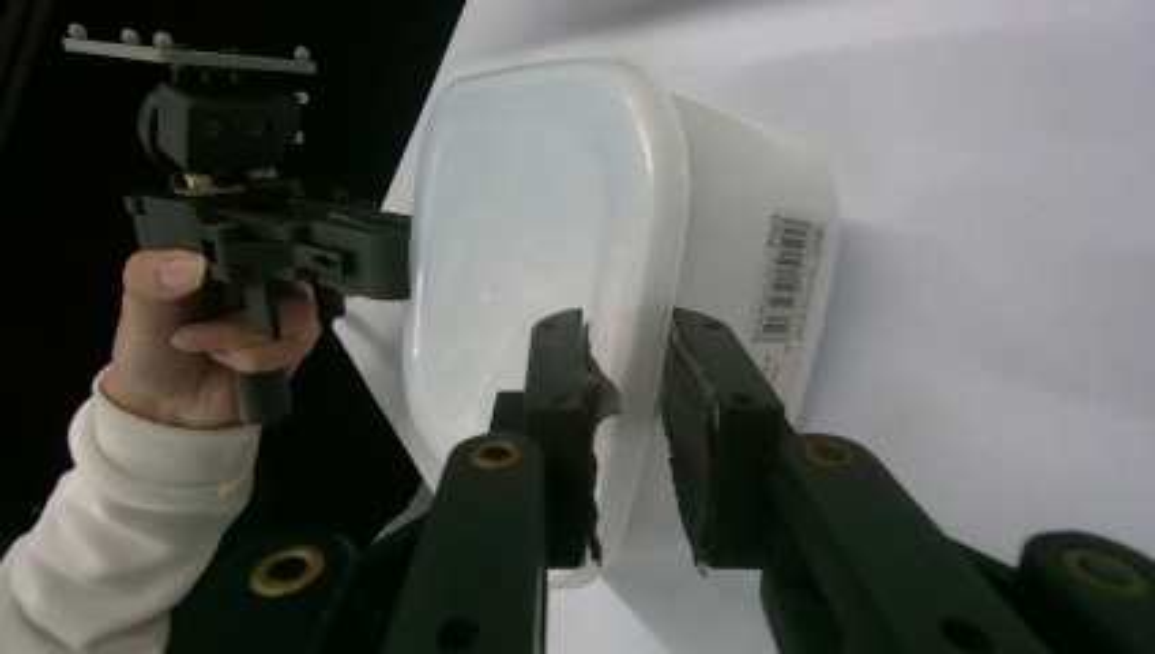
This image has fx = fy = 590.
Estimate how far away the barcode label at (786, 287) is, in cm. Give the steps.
Real span ~ 3.0 cm
Opposite edges: (778, 342), (798, 219)
Apparent span = sqrt((798 - 778)**2 + (342 - 219)**2) = 125 px
Depth = focal length * real span / apparent span = 590 * 3.0 / 125 = 14.2 cm
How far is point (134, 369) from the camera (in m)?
0.27
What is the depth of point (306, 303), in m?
0.27
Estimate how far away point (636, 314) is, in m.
0.10
